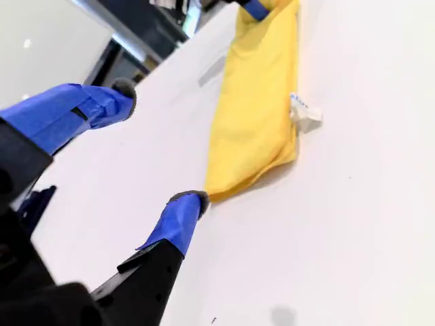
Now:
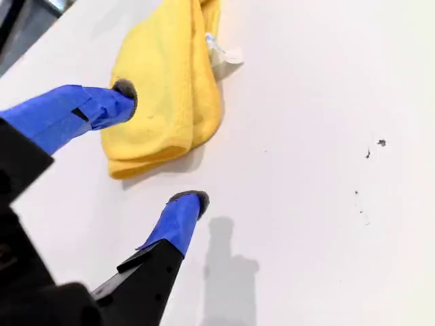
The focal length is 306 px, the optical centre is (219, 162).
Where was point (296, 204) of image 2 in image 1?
[393, 240]
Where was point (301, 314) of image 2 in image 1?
out of view
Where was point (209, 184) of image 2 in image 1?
[306, 216]
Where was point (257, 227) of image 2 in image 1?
[354, 258]
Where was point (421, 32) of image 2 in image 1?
out of view
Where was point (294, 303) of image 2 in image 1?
out of view
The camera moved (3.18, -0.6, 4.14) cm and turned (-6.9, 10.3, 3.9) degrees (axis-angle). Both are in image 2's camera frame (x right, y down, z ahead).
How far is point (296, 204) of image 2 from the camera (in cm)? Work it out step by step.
Same point in image 1: (393, 240)
Lens distortion: small
With the camera's turn undone = (393, 240) rotated by (6.9, -10.3, -3.9) degrees = (327, 188)
Parallax in x = 327 - 296 = 31 px
Pixels from centre = 327 - 219 = 108 px
Depth = (focal length * move right - pixels from centre * move ahead) / parallax = (306 * 3.18 - 108 * 4.14) / 31 = (973.08 - 447.12) / 31 = 525.96 / 31 = 17.0 cm
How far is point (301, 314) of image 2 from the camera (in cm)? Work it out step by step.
Same point in image 1: out of view, so can't triangulate
Depth ≈ 15.2 cm
